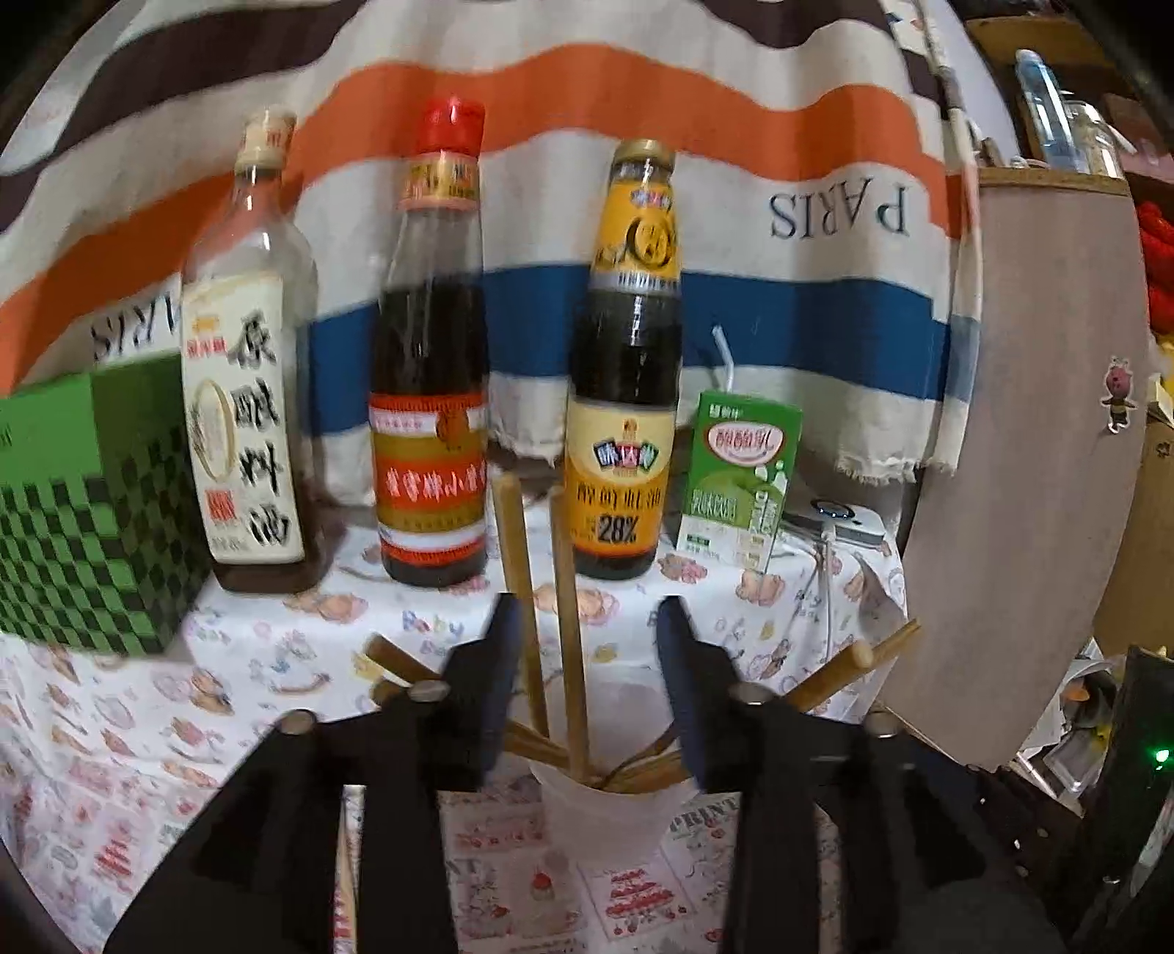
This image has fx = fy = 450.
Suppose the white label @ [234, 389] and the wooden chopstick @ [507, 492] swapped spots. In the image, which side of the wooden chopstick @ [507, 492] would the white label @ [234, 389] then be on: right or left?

right

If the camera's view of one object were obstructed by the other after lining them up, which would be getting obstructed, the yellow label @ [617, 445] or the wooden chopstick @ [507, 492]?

the yellow label

